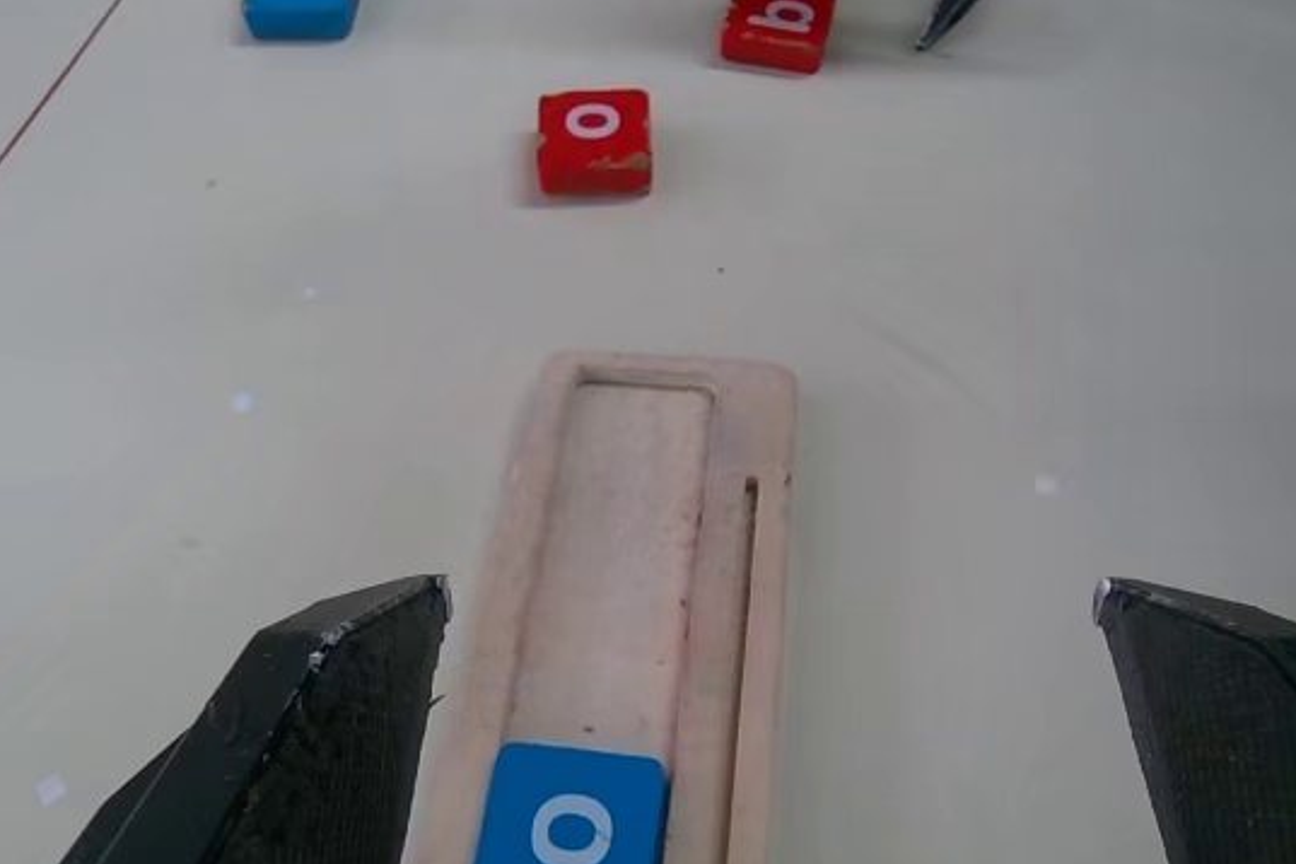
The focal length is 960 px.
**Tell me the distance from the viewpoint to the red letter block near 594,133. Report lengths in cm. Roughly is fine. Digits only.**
25

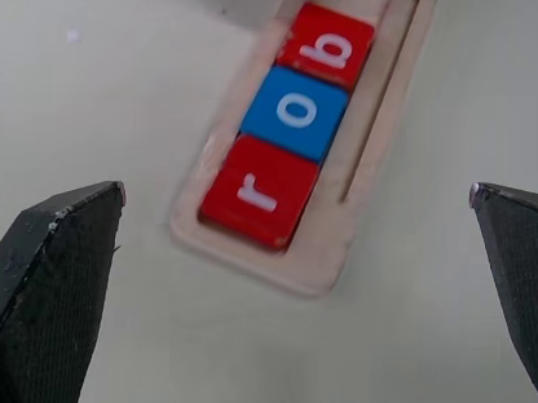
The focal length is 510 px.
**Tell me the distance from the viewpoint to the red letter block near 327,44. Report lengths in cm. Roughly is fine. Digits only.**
20

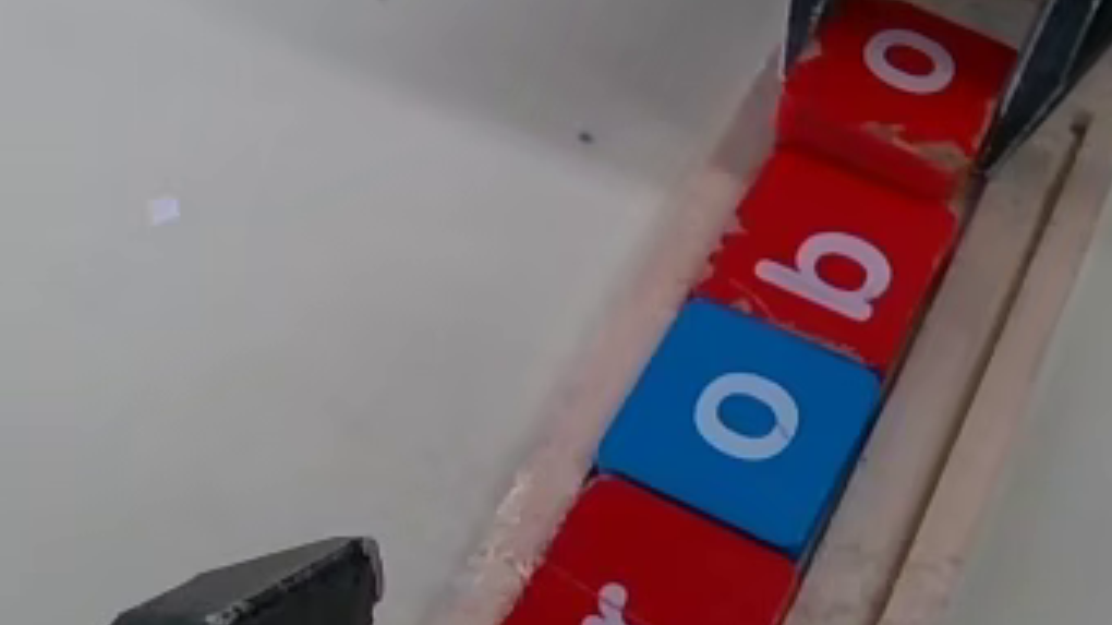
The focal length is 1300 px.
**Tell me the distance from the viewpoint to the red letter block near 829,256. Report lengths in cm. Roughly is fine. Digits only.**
19

